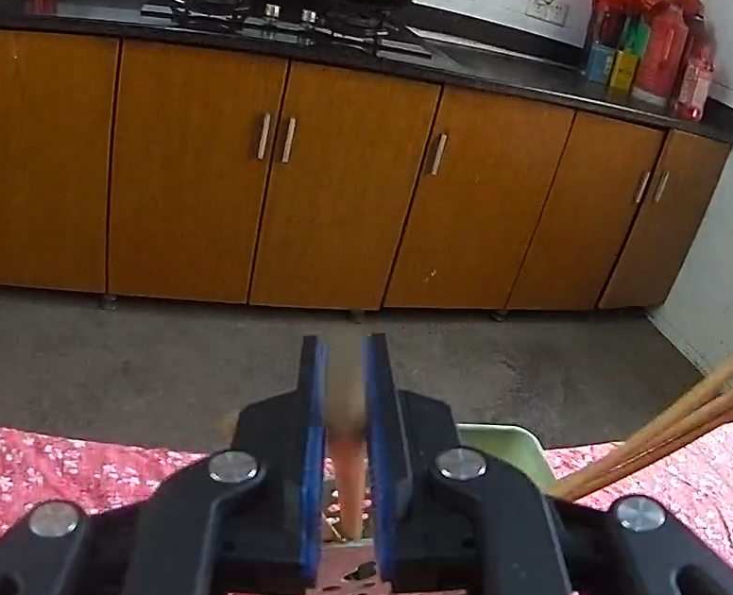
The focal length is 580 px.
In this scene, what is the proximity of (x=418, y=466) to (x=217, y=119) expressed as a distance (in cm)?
127.8

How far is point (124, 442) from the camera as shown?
1149 millimetres

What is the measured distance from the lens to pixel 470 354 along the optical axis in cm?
171.5

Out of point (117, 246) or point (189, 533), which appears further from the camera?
point (117, 246)

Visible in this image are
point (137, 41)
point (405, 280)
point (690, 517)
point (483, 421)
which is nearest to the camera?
point (690, 517)

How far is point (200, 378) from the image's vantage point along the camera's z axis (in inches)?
54.00

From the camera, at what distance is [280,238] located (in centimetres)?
147.4

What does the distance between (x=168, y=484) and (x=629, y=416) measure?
5.846 ft

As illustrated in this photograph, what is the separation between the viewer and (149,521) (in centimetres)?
6.8

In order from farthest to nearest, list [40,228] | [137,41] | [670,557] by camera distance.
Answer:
[40,228], [137,41], [670,557]

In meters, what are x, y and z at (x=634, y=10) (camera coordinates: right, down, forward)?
(0.976, -0.985, 1.731)

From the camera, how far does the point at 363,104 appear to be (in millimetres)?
1311

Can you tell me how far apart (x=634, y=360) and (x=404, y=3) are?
1.391 metres

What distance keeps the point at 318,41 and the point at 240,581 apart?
1342 millimetres

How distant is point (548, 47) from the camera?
75.96 inches

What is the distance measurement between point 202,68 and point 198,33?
8.1 cm

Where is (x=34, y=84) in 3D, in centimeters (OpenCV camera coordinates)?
(-73.6, -44.9, 106.8)

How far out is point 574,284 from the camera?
1862 millimetres

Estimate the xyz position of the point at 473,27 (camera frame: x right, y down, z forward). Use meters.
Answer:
(0.380, -0.917, 1.824)

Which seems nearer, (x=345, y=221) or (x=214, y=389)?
(x=214, y=389)

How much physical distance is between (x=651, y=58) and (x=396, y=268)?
3.778 feet

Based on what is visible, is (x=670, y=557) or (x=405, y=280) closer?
(x=670, y=557)

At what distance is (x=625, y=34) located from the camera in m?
1.816
